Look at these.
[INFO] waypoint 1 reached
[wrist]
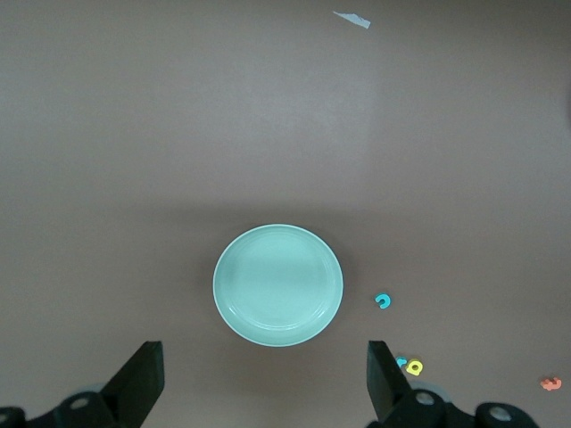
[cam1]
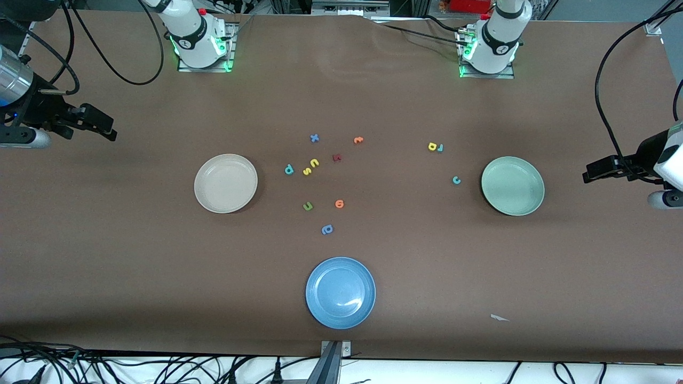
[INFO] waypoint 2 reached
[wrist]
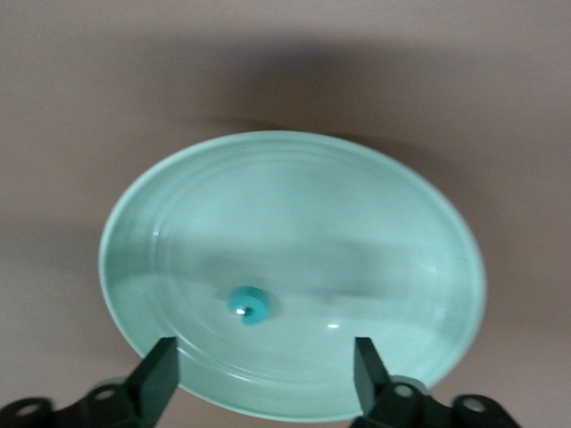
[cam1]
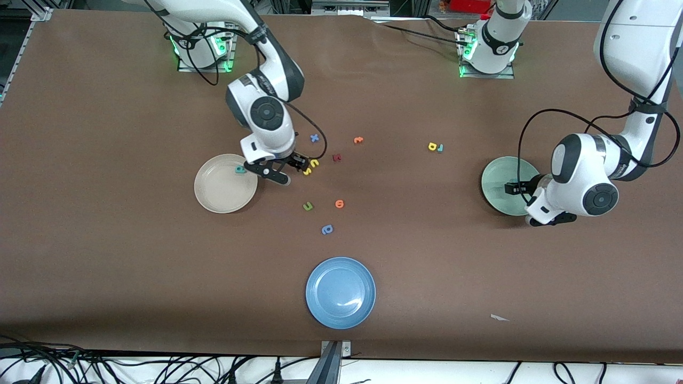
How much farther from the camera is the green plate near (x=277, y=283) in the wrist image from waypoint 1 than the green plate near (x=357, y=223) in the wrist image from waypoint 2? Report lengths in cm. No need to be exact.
37 centimetres.
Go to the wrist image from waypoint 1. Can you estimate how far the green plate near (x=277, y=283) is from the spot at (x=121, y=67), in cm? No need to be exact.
39 centimetres.
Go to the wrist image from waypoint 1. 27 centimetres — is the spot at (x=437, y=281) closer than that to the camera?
No.
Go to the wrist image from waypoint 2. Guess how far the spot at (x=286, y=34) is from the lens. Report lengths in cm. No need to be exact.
14 centimetres.
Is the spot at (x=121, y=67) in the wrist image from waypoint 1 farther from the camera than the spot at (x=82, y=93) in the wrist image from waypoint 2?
Yes.
